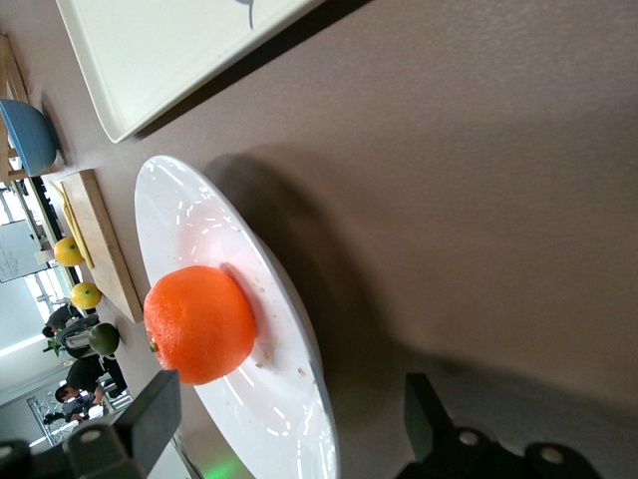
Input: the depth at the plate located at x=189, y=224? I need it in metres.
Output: ~0.240 metres.
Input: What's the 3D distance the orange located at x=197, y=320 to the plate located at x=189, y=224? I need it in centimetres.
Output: ~6.3 centimetres.
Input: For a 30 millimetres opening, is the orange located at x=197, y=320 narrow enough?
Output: No.
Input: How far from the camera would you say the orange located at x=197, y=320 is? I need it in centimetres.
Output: ~21.1 centimetres.
